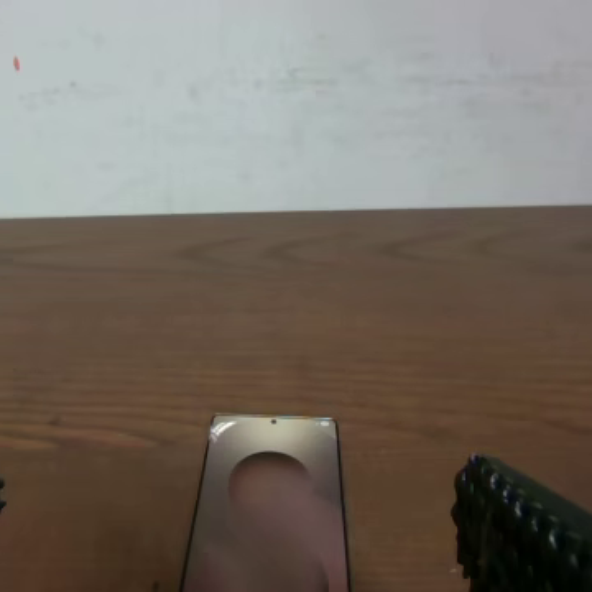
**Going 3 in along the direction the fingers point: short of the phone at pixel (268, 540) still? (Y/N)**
Y

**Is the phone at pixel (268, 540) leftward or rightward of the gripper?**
right

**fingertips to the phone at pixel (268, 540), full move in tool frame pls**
right: 0.8 in; down: 6.0 in; forward: 4.4 in

